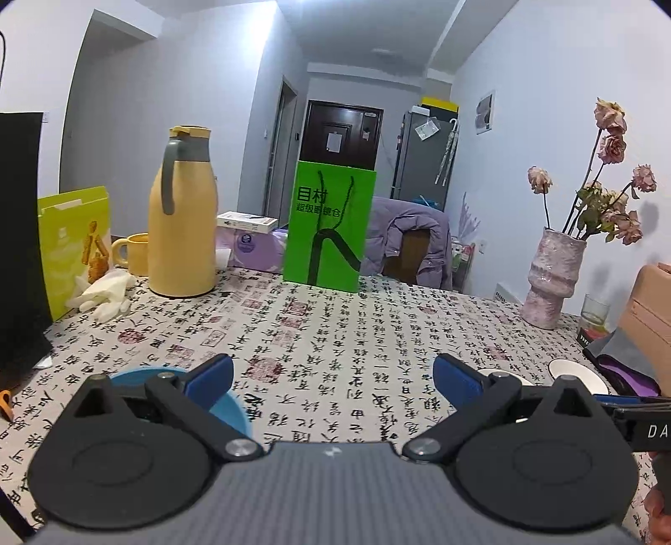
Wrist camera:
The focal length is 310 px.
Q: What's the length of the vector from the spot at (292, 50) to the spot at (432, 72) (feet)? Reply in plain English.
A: The vector from the spot at (292, 50) to the spot at (432, 72) has a length of 6.0 feet.
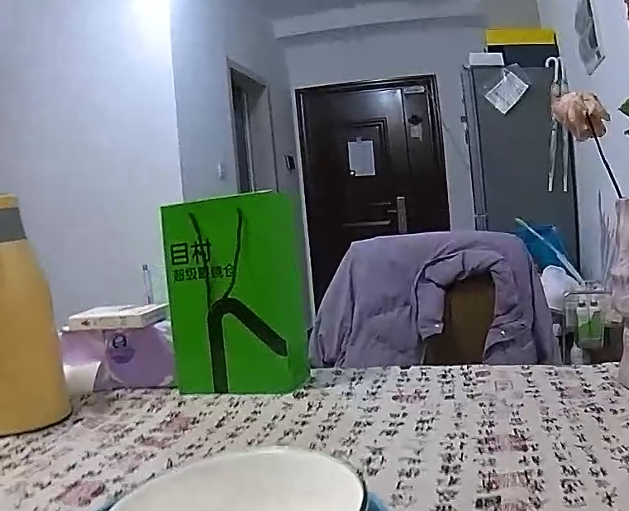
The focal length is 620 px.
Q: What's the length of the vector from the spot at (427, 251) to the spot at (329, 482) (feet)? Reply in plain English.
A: The vector from the spot at (427, 251) to the spot at (329, 482) has a length of 4.3 feet.
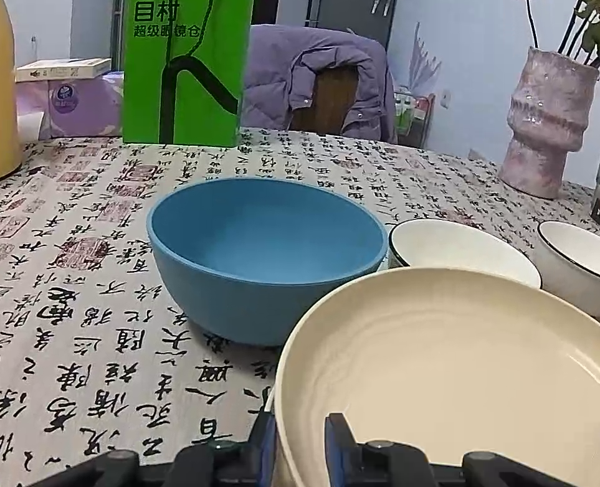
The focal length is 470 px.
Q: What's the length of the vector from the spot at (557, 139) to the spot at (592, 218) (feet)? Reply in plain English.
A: The vector from the spot at (557, 139) to the spot at (592, 218) has a length of 0.5 feet.
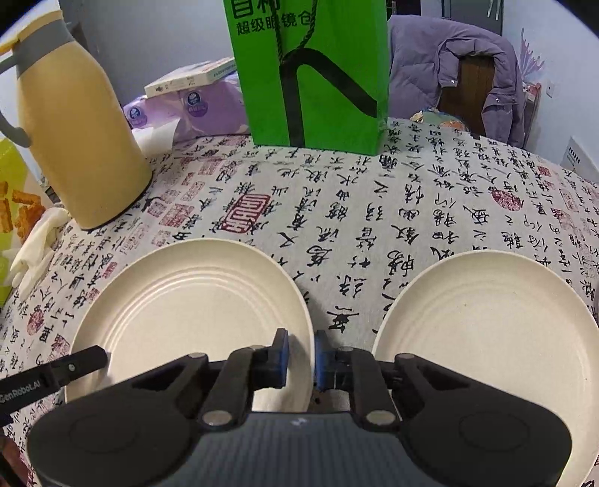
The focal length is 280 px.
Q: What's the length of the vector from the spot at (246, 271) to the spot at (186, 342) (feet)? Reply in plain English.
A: The vector from the spot at (246, 271) to the spot at (186, 342) has a length of 0.2 feet.
